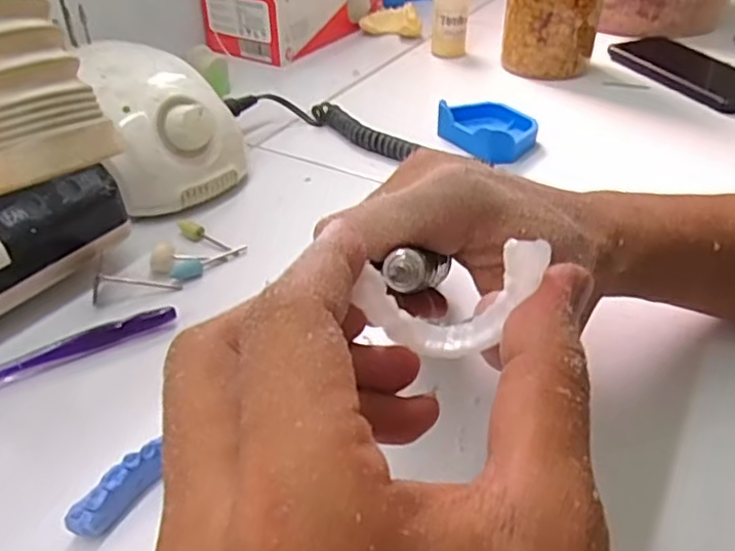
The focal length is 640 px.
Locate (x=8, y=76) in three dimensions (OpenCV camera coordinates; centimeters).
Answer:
(-13.1, -7.3, 23.6)

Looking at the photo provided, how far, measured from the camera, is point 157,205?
421mm

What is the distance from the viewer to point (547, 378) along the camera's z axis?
14.8 centimetres

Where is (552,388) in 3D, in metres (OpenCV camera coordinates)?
(0.042, 0.026, 0.147)

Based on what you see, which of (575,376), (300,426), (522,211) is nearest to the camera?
(300,426)

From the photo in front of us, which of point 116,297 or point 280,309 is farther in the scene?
point 116,297

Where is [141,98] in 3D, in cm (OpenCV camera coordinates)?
(-14.5, -11.3, 41.3)

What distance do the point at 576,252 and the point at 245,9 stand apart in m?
0.515

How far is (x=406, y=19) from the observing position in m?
0.717

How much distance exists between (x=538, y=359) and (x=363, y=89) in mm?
533

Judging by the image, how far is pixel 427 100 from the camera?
655 millimetres

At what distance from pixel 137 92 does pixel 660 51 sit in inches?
19.91

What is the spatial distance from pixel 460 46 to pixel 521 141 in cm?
22.5

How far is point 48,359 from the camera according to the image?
12.60 inches

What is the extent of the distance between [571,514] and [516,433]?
0.020 m

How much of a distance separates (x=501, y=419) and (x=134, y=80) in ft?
1.189

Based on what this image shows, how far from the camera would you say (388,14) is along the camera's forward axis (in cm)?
74.0

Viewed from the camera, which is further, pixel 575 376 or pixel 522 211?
pixel 522 211

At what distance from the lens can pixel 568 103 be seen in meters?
0.610

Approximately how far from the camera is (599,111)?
601 mm

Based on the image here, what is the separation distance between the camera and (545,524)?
0.422 ft

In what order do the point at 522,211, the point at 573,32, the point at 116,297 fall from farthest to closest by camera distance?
the point at 573,32 > the point at 116,297 > the point at 522,211

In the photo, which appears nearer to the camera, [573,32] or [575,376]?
[575,376]
